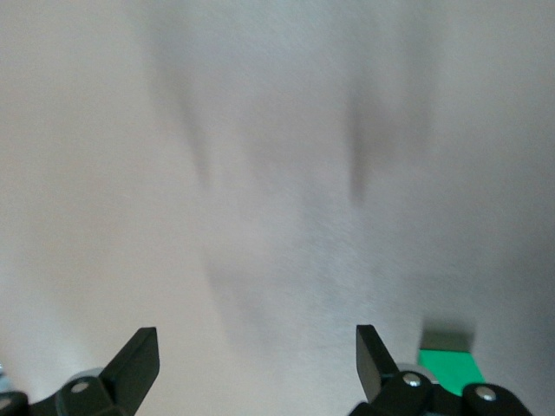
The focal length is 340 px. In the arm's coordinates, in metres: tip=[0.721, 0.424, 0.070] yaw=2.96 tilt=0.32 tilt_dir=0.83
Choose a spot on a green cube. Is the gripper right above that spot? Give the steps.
Green cube: at (449, 363)
Where the gripper would land: (279, 261)
Offset right in the picture ≈ 0.114 m
Offset up in the picture ≈ -0.057 m
Picture right, in the arm's axes = (cos(yaw), sin(yaw)) = (cos(2.96), sin(2.96)) = (-0.984, 0.181)
Picture up, in the arm's axes = (-sin(yaw), cos(yaw)) = (-0.181, -0.984)
Move = offset right × picture right + offset up × picture up = 0.114 × (-0.984, 0.181) + (-0.057) × (-0.181, -0.984) = (-0.102, 0.077) m
Target = tip + move = (0.721, 0.424) + (-0.102, 0.077) = (0.619, 0.501) m
Distance to move = √((-0.102)² + 0.077²) = 0.128 m
Lined up (within 0.02 m)? 0.128 ≥ 0.02, so no
